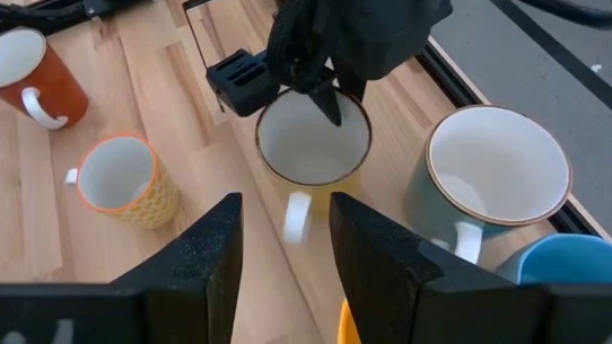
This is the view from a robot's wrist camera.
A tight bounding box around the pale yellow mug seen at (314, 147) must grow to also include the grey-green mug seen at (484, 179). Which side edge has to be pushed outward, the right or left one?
Right.
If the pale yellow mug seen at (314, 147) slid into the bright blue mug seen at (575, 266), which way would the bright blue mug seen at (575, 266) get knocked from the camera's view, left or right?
Right.
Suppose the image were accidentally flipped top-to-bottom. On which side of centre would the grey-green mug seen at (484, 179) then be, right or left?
Right.
